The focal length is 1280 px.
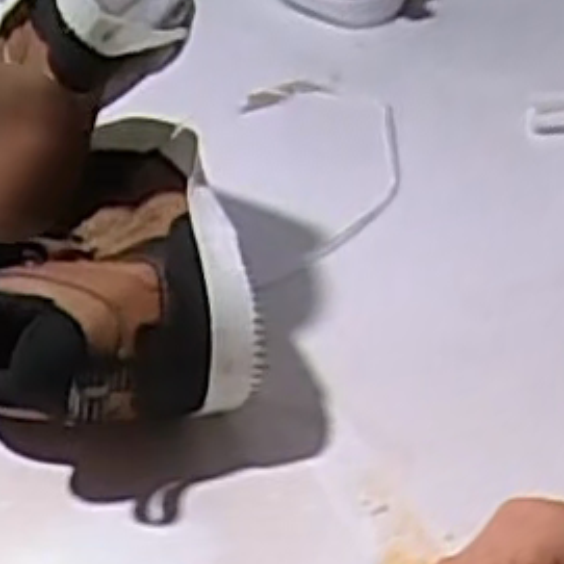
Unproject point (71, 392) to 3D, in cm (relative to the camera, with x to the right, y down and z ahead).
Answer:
(-9.6, 5.0, 58.1)

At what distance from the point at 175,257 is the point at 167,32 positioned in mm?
128

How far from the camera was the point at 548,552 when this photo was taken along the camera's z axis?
42.1cm

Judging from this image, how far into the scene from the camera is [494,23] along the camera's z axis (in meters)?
1.123

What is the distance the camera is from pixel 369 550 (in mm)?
583

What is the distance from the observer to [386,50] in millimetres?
1064

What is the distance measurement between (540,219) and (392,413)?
0.715 feet

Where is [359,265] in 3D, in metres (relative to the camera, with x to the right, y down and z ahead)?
(0.047, -0.010, 0.790)

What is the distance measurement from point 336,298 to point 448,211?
12.3cm

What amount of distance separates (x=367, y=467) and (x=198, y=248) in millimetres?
135

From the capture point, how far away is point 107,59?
0.642 metres

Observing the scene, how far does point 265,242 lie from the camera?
30.87 inches

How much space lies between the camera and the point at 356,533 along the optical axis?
594 millimetres

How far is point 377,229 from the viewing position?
2.694 ft

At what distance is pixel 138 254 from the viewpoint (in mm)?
633

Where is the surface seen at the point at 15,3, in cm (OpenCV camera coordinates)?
(-15.0, -15.6, 72.8)

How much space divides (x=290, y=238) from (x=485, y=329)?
14.3 cm

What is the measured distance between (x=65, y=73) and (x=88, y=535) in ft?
0.761
